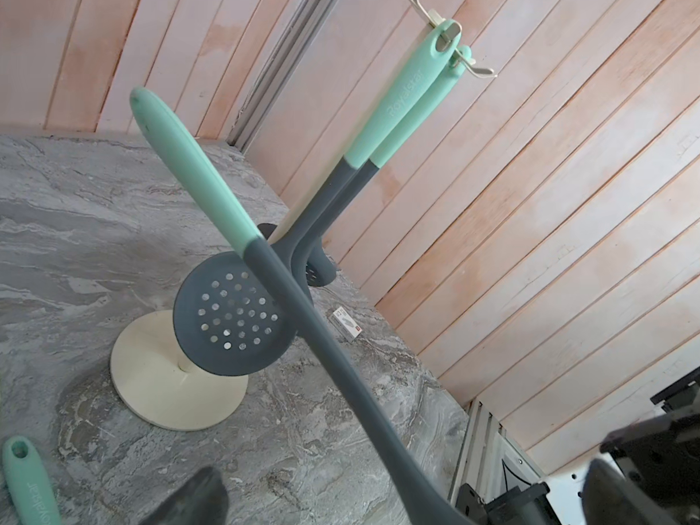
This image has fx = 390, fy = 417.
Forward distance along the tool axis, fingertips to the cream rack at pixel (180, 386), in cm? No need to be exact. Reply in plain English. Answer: Along where the gripper points, the separation between its tips and the cream rack at pixel (180, 386) is 24 centimeters.
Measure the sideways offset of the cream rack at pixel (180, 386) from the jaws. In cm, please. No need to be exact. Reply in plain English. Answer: Compared with the fingertips, the cream rack at pixel (180, 386) sits off to the side by 23 centimeters left.
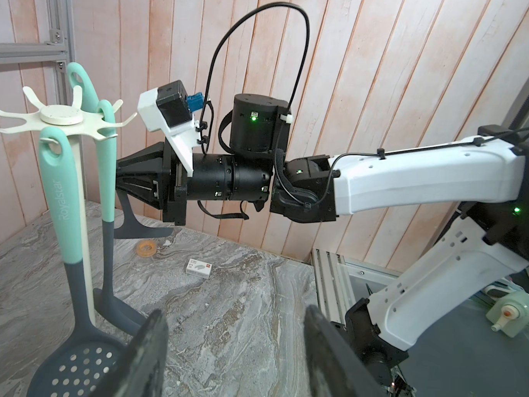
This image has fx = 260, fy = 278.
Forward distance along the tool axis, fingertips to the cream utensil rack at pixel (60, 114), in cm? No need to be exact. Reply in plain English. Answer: Along where the gripper points, the separation between its tips and the cream utensil rack at pixel (60, 114) is 12 centimeters.
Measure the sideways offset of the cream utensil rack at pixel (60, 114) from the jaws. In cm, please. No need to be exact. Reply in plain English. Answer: Compared with the fingertips, the cream utensil rack at pixel (60, 114) sits off to the side by 13 centimeters left.
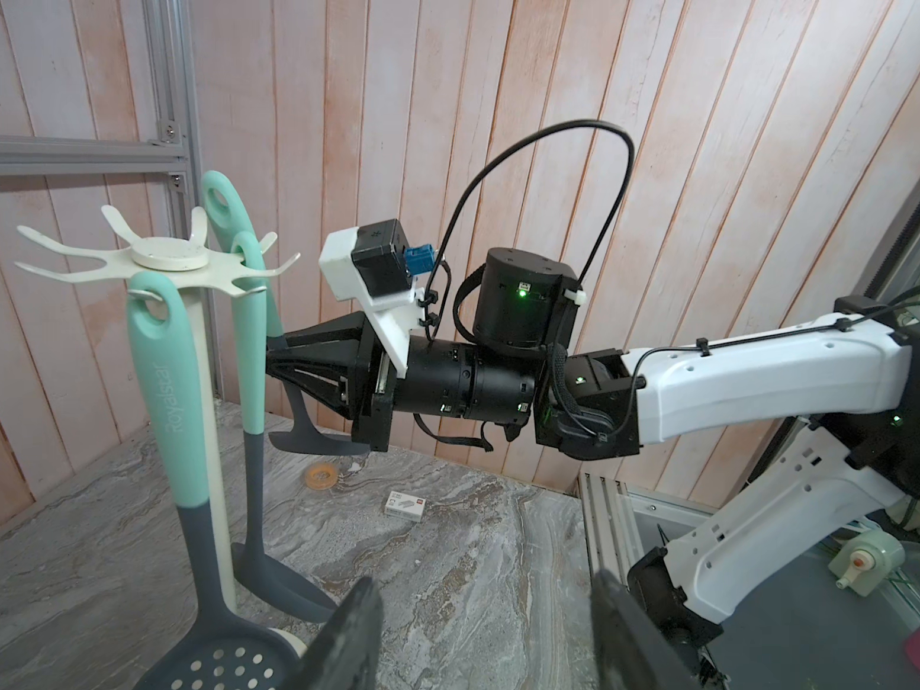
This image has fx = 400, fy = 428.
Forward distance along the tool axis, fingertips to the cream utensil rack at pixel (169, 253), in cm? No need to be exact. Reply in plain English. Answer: Along where the gripper points, the separation between its tips and the cream utensil rack at pixel (169, 253) is 11 centimeters.
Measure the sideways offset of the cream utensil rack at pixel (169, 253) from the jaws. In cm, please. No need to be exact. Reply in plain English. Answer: Compared with the fingertips, the cream utensil rack at pixel (169, 253) sits off to the side by 14 centimeters left.
